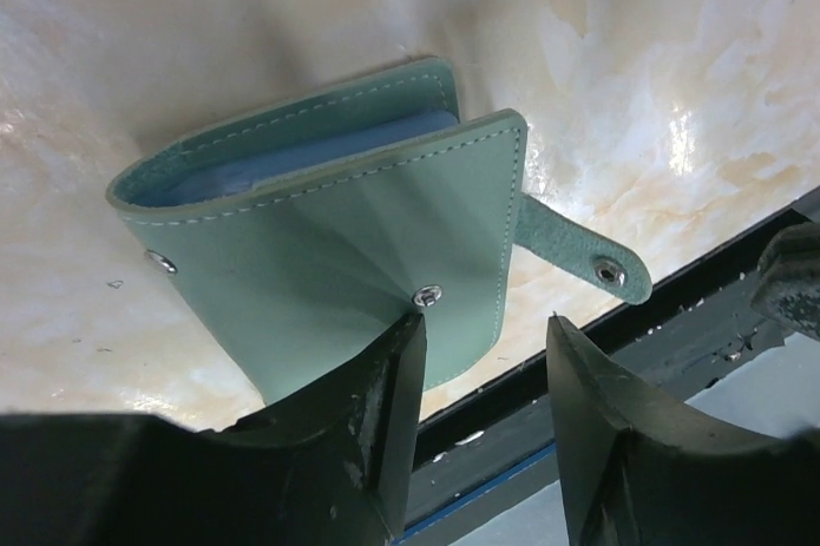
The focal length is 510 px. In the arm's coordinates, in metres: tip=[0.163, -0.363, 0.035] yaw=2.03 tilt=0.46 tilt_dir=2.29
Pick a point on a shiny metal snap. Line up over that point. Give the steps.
Shiny metal snap: at (430, 293)
Going straight down, the gripper lands at: (470, 312)
Gap right in the picture ~ -0.013 m
Gap up in the picture ~ 0.016 m
Picture right, in the arm's axes = (cos(yaw), sin(yaw)) = (cos(2.03), sin(2.03)) = (-0.443, 0.896)
Picture up, in the arm's axes = (-sin(yaw), cos(yaw)) = (-0.896, -0.443)
Move = gap right * picture right + gap up * picture up = -0.013 * (-0.443, 0.896) + 0.016 * (-0.896, -0.443) = (-0.009, -0.019) m
Goal = tip + move = (0.163, -0.363) + (-0.009, -0.019) = (0.154, -0.382) m
Distance to move = sqrt((-0.009)**2 + (-0.019)**2) = 0.021 m
Lined up before the move (within 0.02 m)? 0.021 >= 0.02, so no
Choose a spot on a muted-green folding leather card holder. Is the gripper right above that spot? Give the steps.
Muted-green folding leather card holder: at (301, 257)
Going straight down, the gripper lands at: (470, 312)
Gap right in the picture ~ -0.042 m
Gap up in the picture ~ 0.042 m
Picture right, in the arm's axes = (cos(yaw), sin(yaw)) = (cos(2.03), sin(2.03)) = (-0.443, 0.896)
Picture up, in the arm's axes = (-sin(yaw), cos(yaw)) = (-0.896, -0.443)
Move = gap right * picture right + gap up * picture up = -0.042 * (-0.443, 0.896) + 0.042 * (-0.896, -0.443) = (-0.019, -0.056) m
Goal = tip + move = (0.163, -0.363) + (-0.019, -0.056) = (0.144, -0.419) m
Distance to move = sqrt((-0.019)**2 + (-0.056)**2) = 0.059 m
Lined up (within 0.02 m)? 0.059 >= 0.02, so no
